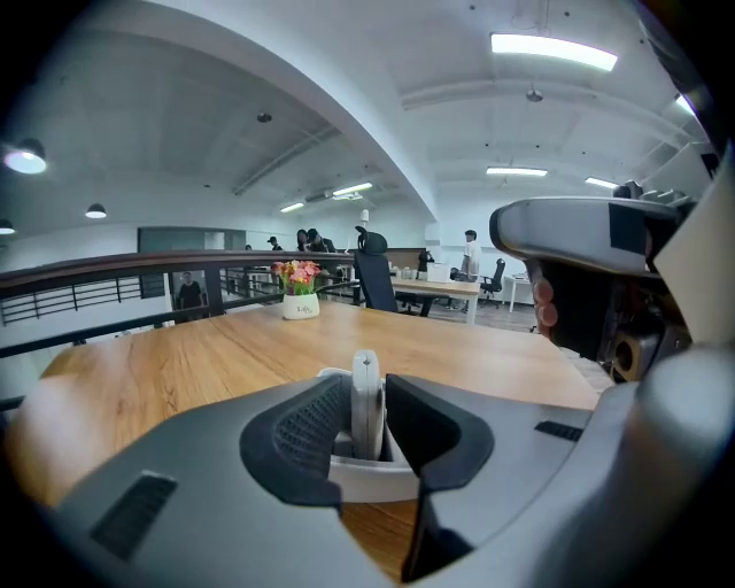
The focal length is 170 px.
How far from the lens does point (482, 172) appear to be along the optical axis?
3.401 metres

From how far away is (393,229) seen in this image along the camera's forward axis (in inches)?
212.15

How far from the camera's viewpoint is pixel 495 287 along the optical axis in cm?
376.4

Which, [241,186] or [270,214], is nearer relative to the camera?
[241,186]

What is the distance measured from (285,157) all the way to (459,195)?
4.962 meters

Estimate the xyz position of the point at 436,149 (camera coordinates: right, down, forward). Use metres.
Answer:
(1.515, -3.163, 3.082)

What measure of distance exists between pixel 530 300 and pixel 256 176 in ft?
29.667

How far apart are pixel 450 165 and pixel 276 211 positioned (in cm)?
639.1

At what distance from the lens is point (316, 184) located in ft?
16.875

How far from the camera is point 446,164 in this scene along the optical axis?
3.533 metres

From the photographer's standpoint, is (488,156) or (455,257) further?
(455,257)

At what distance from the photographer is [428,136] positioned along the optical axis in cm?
257.8

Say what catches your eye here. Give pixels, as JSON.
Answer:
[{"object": "small pale open container", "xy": [371, 477]}, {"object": "slim white remote control", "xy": [365, 395]}]

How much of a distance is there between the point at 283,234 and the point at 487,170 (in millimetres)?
7042

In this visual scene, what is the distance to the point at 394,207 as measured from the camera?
17.131ft

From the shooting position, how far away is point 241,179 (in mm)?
4614

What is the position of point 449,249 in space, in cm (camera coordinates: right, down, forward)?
(239.7, -124.3, 480.8)

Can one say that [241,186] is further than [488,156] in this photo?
Yes
